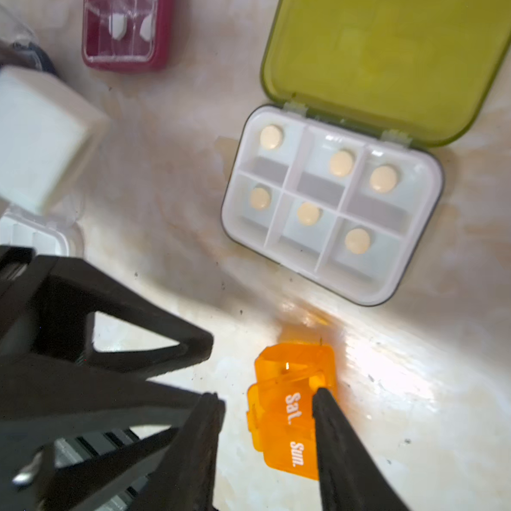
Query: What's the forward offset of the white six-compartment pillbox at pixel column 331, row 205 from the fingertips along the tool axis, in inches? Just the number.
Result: 3.0
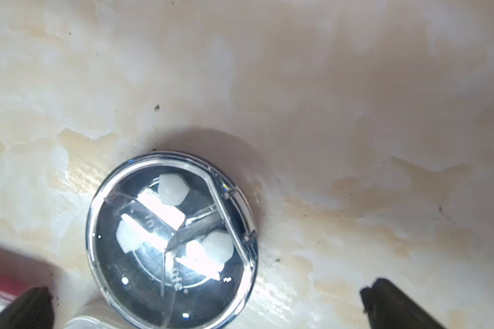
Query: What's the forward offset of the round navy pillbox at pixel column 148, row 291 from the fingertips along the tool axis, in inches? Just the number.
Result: 1.5
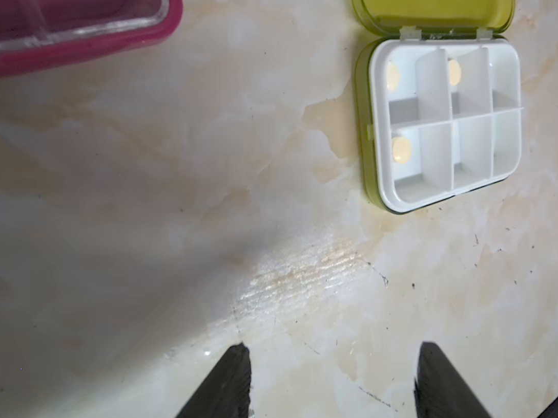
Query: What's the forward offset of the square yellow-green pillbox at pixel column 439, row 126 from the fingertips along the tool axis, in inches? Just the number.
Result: 3.2
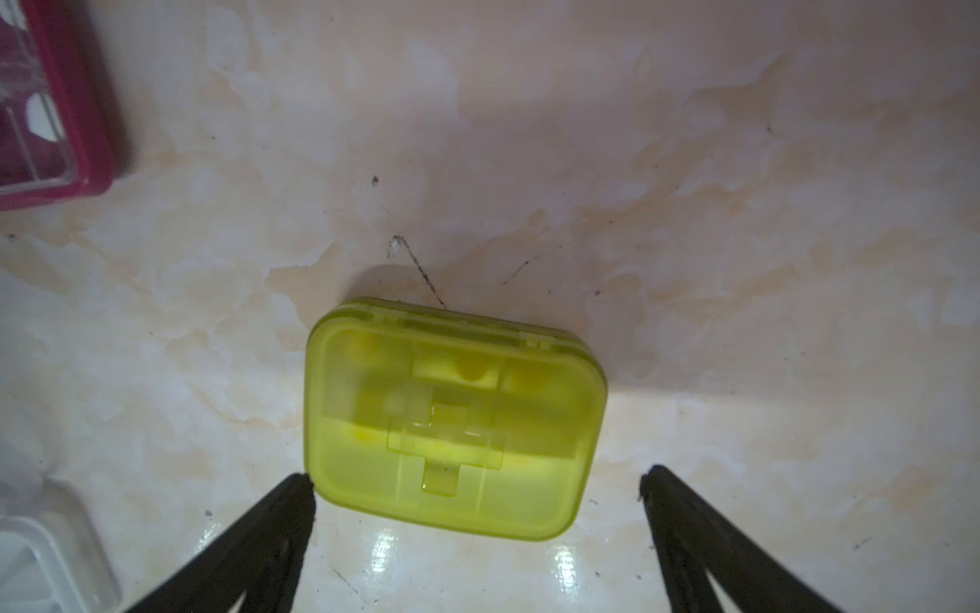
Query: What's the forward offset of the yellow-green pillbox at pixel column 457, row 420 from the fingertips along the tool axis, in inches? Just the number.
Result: 0.9
